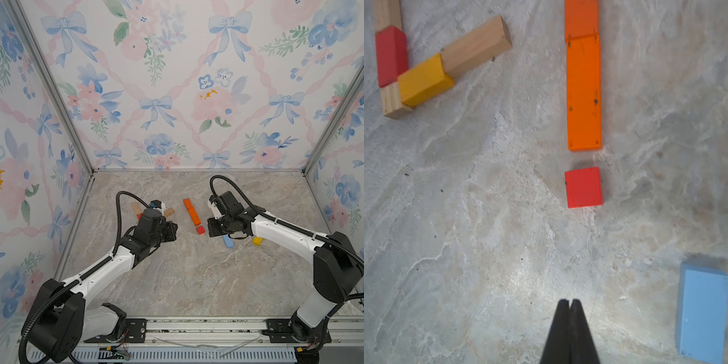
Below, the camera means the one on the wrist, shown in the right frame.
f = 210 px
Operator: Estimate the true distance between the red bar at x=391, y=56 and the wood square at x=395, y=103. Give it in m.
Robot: Around 0.051 m
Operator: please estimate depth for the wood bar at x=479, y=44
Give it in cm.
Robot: Around 21.7 cm
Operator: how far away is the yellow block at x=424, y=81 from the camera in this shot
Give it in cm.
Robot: Around 23.0 cm
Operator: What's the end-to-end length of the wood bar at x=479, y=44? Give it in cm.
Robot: Around 8.0 cm
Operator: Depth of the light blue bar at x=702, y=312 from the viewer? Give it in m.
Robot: Around 0.160 m
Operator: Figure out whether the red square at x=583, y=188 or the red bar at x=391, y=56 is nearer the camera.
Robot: The red square
